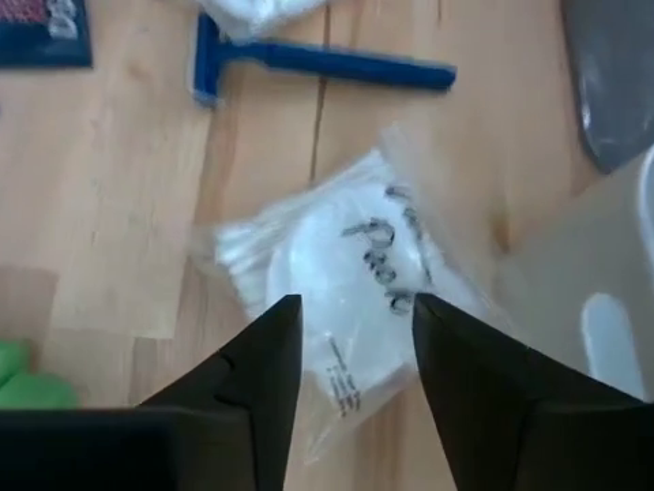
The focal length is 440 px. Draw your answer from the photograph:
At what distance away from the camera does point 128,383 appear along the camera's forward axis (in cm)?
15.4

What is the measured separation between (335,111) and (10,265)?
0.458 feet

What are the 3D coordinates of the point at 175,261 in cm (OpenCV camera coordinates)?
(-5.7, 0.6, 16.7)

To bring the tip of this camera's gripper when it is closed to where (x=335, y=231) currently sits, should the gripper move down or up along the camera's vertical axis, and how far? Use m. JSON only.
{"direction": "up", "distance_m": 0.023}

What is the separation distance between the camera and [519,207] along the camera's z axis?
0.196 m

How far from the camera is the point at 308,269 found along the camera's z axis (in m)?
0.150

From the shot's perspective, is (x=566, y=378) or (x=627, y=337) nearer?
(x=566, y=378)

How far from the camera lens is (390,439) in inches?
6.39

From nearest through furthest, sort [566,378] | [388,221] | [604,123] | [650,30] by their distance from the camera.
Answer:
[566,378] < [388,221] < [604,123] < [650,30]

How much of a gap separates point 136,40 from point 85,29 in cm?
2.0

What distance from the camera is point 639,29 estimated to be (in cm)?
23.5

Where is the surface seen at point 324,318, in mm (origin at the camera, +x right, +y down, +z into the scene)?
(-1, 24, 148)

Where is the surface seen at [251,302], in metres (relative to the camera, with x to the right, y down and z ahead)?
(-0.026, 0.019, 0.152)

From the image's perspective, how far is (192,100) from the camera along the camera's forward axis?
18.5 cm

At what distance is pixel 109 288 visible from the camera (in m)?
0.161

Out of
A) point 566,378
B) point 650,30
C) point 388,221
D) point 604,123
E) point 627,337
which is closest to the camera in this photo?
point 566,378

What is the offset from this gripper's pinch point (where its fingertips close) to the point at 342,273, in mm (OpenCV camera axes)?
(-5, -9, 42)

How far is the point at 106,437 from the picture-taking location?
0.033m

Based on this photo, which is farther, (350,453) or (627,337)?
(350,453)

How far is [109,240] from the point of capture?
0.543 feet

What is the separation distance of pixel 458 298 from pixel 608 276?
58 mm

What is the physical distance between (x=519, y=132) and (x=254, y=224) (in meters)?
0.132

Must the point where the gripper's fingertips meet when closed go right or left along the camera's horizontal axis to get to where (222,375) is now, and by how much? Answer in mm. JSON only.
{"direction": "left", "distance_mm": 26}

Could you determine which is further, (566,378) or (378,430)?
(378,430)

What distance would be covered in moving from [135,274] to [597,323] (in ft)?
0.515

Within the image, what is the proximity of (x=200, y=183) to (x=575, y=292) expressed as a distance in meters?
0.142

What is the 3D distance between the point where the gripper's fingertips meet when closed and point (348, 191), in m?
0.059
